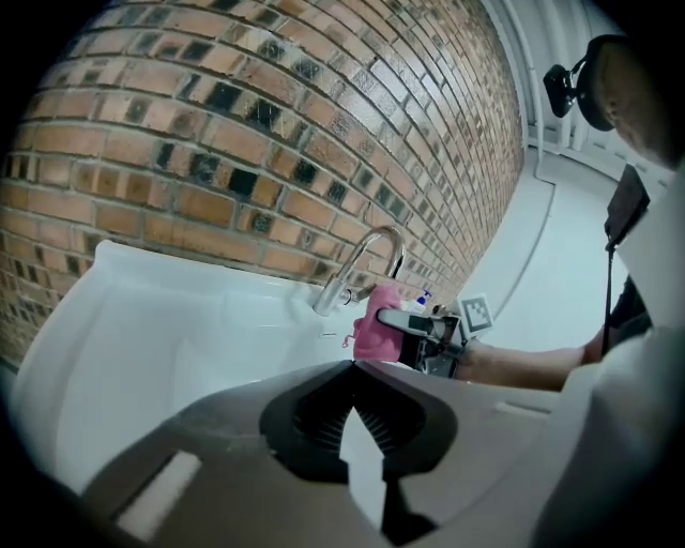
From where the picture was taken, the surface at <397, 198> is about 16 inches away.
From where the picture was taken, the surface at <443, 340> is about 9 inches away.
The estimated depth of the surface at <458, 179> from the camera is 19 inches.
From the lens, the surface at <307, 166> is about 11 inches away.
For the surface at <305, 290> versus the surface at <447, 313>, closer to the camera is the surface at <447, 313>.
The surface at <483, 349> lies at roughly 8 inches from the camera.
